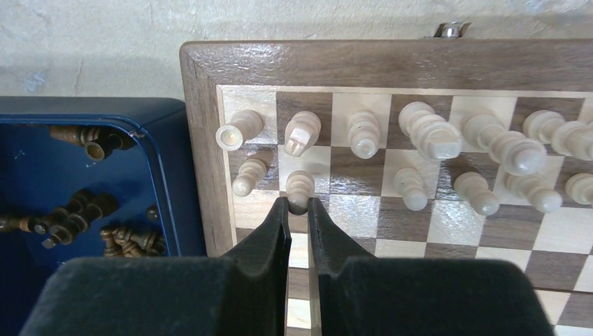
Query: Tell me: the surface at (x=559, y=76) or the surface at (x=21, y=199), which is nearer the camera?
Result: The surface at (x=559, y=76).
Query: What is the depth value of the surface at (x=291, y=314)?
Result: 22.7 centimeters.
Query: farther from camera: the surface at (x=398, y=25) than the surface at (x=100, y=132)? Write 1 for yes and 0 for no.
Result: 0
Query: How far would I have to move to get from the surface at (x=291, y=314) to the surface at (x=100, y=132) in a straight line?
Result: 18.5 centimeters.
Query: What depth does the camera see the surface at (x=212, y=232) at?
Result: 20.6 centimeters.
